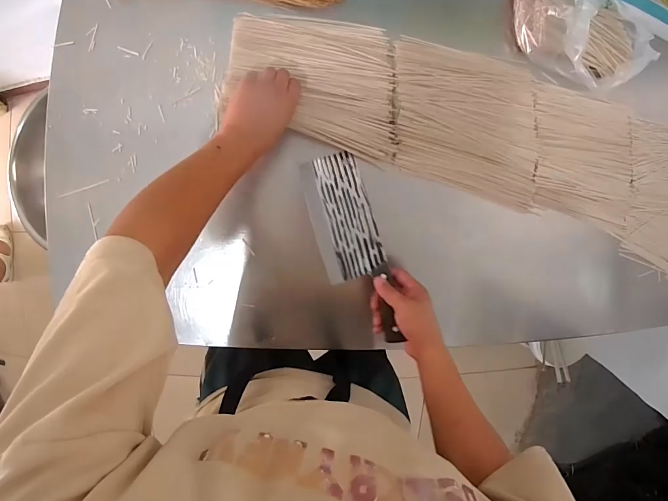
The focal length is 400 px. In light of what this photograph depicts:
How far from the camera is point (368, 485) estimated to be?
286 millimetres

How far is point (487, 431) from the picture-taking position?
0.454 m

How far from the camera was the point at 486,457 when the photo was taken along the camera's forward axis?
0.430 metres

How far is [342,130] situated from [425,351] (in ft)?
1.124

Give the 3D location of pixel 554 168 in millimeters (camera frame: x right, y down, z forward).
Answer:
(394, -147, 632)

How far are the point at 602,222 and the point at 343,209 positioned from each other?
53.1 cm

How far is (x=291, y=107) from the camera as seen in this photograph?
20.63 inches

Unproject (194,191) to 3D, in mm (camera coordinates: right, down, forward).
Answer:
(-143, -61, 394)

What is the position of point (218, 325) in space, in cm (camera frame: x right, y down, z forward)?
(-19.5, 12.6, 65.6)

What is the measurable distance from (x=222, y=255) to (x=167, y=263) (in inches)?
11.17

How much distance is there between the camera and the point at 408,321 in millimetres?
555

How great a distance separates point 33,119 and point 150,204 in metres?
1.239

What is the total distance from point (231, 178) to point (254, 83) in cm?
14.8

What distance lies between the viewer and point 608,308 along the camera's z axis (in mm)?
1170

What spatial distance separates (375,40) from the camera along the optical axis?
58.3 centimetres

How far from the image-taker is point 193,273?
0.641 m

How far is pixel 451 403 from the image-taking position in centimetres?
47.6
